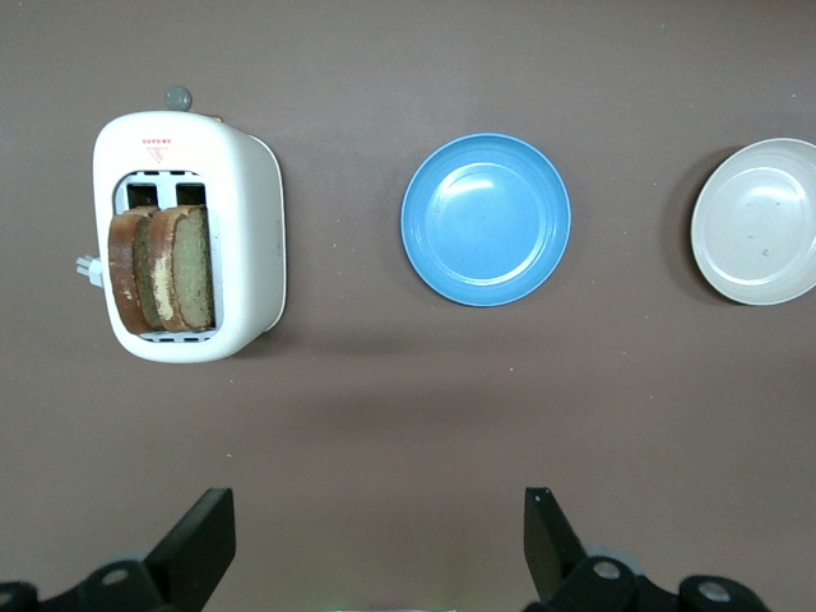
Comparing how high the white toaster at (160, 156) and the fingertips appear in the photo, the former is higher.
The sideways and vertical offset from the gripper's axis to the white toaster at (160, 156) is 203mm to the left and 171mm up.
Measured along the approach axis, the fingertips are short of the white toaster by 266mm.
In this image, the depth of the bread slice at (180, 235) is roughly 390mm.
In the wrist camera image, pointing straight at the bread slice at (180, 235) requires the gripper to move up.
